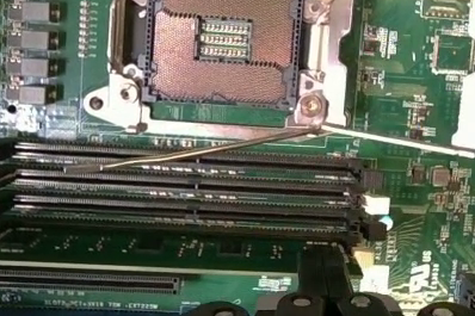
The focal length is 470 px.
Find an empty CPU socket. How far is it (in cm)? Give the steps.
Pixel: (222, 36)
Opposite edges: (147, 32), (298, 42)
Apparent size = sqrt((298 - 147)**2 + (42 - 32)**2) = 151 px
True size ~ 5.8 cm
Distance = focal length * true size / apparent size = 470 * 5.8 / 151 = 18.1 cm
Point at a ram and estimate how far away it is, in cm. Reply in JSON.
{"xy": [143, 249], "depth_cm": 16.8}
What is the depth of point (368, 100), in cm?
19.0
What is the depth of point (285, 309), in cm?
10.1
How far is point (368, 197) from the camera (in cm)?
17.3
